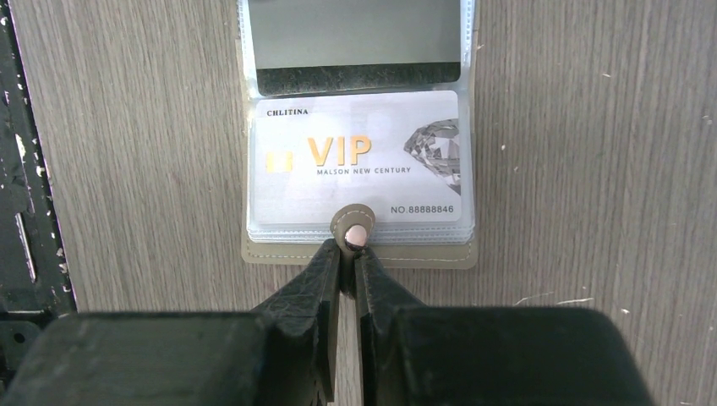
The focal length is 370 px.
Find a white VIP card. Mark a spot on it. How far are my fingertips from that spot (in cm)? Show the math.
Where the fingertips would meet: at (346, 252), depth ≈ 14.9 cm
White VIP card: at (354, 148), depth ≈ 15.4 cm
Ahead = object depth − fingertip depth = 15.4 − 14.9 = 0.5 cm
Right of the fingertips ≈ 0.3 cm
Down from the fingertips ≈ -4.3 cm
Straight-line distance = √(ahead² + right² + down²) = √(0.5² + 0.3² + (-4.3)²) = 4.3 cm
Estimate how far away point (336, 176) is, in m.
0.155
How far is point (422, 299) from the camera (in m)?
0.186
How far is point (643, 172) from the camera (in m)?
0.164
